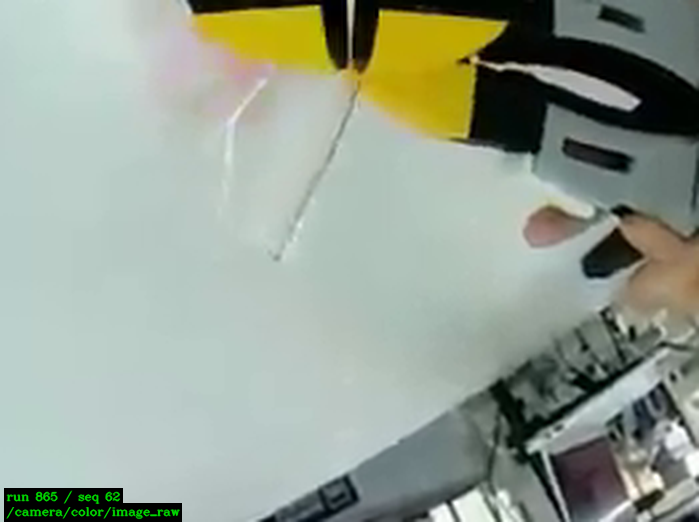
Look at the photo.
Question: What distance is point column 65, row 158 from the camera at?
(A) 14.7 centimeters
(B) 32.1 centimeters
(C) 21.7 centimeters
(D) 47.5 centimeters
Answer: C

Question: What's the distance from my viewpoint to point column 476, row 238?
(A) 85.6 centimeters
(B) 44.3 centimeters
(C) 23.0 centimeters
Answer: B

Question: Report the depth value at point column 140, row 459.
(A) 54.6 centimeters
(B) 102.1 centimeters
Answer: A

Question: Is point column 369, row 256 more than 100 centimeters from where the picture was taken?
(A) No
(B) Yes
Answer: A

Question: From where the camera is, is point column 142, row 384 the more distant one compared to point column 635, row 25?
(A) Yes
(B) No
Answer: A

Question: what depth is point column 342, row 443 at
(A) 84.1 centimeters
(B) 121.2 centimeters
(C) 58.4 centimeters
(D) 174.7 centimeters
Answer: A

